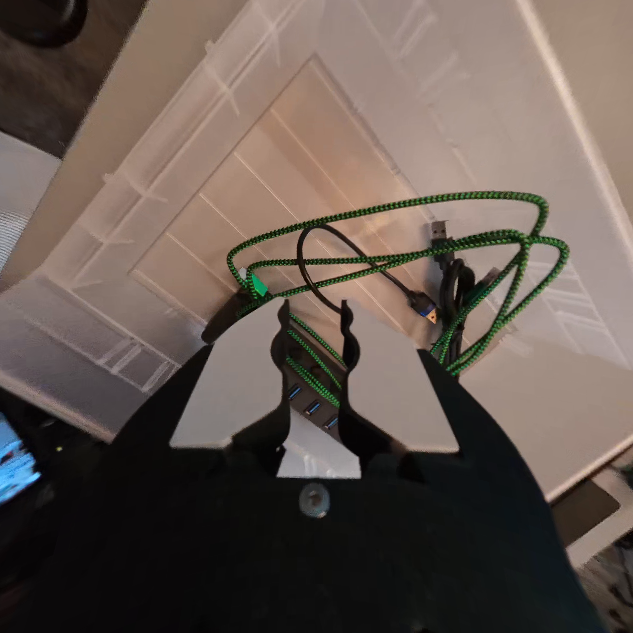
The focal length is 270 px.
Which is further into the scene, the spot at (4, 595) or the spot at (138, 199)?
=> spot at (138, 199)
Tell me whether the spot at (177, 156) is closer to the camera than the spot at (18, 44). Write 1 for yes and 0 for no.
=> 1
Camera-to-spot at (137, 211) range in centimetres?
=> 13.6
